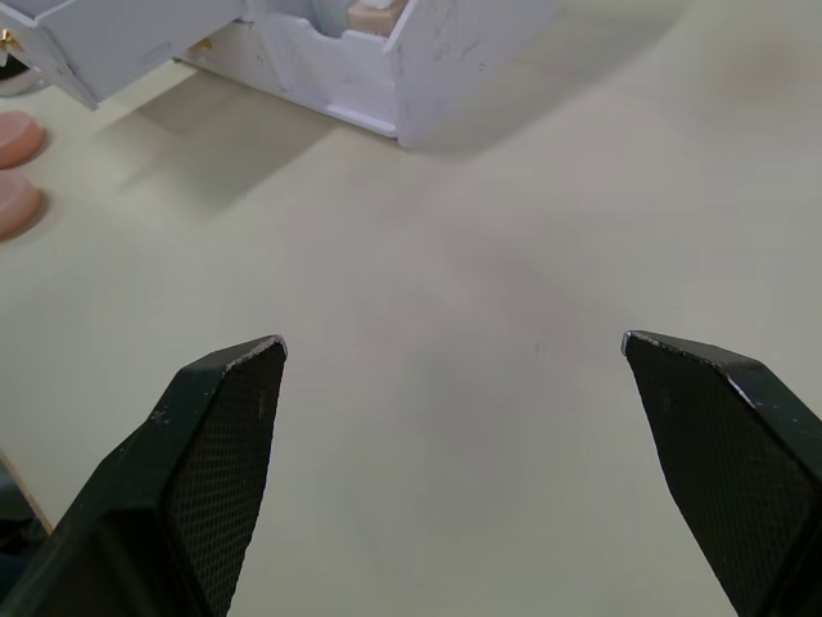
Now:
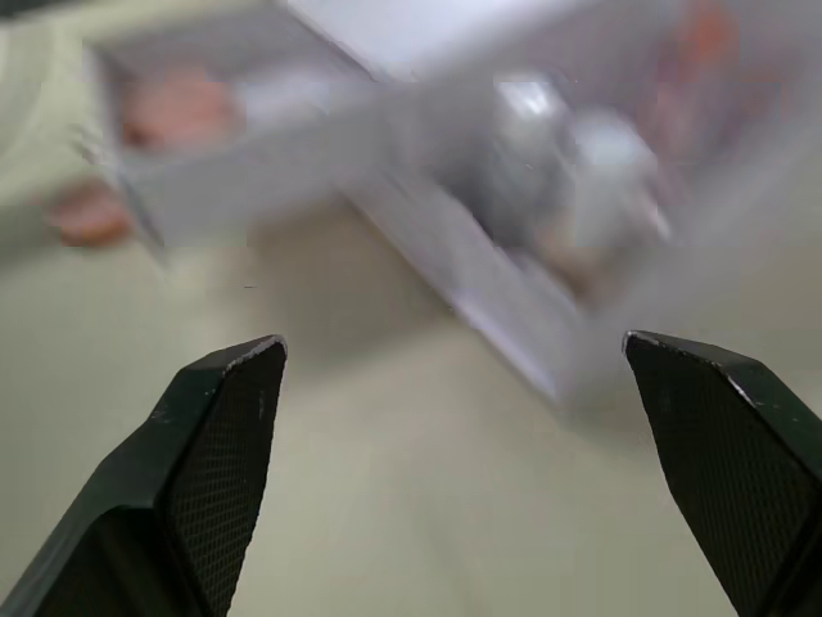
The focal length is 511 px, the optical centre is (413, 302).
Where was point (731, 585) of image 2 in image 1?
on the gripper
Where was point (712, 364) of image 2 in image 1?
on the gripper
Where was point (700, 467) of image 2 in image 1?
on the gripper
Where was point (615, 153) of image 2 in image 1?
out of view
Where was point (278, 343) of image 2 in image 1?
on the gripper
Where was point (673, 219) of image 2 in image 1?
out of view
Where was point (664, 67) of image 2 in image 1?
out of view
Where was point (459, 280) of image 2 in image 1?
[317, 89]
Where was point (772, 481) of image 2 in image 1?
on the gripper
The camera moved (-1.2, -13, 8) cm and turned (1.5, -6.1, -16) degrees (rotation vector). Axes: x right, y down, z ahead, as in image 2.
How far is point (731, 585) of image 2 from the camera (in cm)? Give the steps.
Same point in image 1: it moves with the camera, so can't triangulate
Depth: about 6.9 cm
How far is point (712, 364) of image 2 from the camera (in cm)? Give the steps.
Same point in image 1: it moves with the camera, so can't triangulate
Depth: about 7.4 cm
